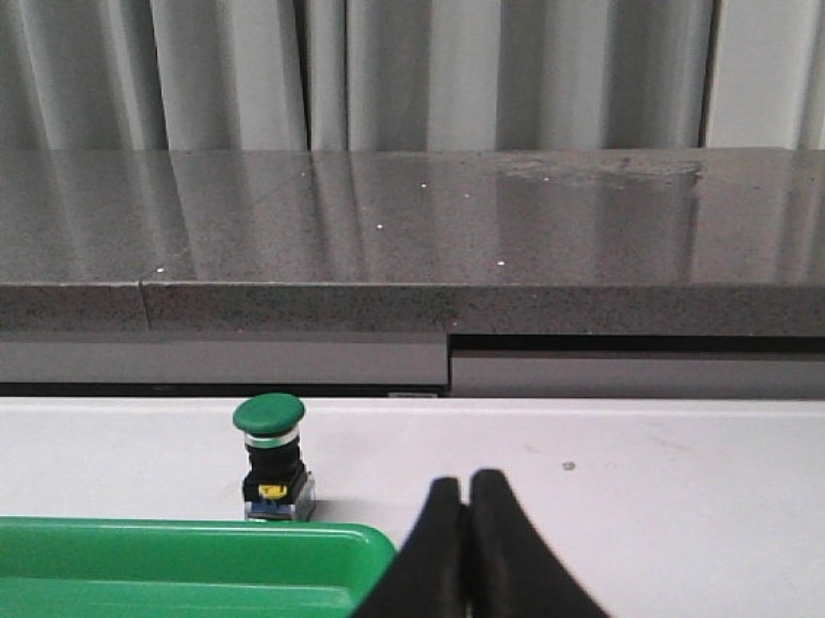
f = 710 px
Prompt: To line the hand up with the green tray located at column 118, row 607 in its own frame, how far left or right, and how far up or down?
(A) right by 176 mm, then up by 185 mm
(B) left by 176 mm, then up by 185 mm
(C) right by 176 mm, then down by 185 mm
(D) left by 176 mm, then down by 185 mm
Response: D

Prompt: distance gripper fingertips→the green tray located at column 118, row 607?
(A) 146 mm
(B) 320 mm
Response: B

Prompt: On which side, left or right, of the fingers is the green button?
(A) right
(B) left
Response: B

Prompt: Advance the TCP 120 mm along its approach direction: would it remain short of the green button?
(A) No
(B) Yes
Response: B

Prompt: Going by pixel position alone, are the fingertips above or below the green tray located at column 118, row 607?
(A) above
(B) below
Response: A

